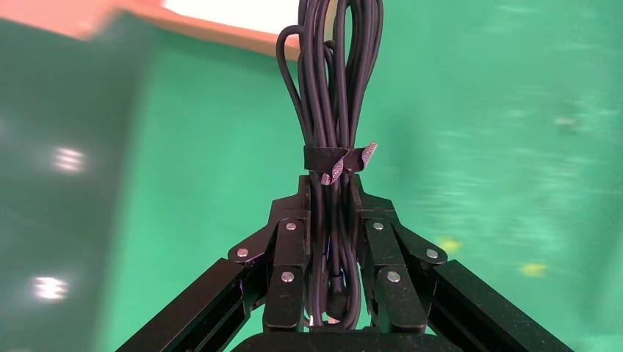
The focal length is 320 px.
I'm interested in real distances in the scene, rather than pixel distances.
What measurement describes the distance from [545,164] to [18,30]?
56.9cm

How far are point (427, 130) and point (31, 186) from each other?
0.467 metres

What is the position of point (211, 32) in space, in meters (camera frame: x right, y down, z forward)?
(-0.096, -0.141, 0.304)

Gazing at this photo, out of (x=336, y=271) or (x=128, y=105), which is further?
(x=128, y=105)

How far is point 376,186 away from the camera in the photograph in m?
0.290

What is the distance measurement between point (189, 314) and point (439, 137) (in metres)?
0.245

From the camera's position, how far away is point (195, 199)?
33.1cm

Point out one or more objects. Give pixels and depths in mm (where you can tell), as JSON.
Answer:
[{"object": "box wall", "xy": [220, 26], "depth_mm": 300}, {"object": "data cable", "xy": [330, 88]}]

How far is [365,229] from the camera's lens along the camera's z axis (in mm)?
120

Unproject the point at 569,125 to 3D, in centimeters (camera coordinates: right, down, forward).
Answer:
(19.7, -4.2, 24.2)

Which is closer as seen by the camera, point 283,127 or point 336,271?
point 336,271

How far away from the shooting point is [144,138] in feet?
1.122

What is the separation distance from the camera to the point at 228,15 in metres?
0.302

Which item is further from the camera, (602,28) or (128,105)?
(128,105)

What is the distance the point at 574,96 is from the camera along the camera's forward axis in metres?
0.239

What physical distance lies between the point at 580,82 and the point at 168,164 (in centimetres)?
37.0

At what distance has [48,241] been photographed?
15.52 inches

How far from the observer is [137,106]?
1.120 ft
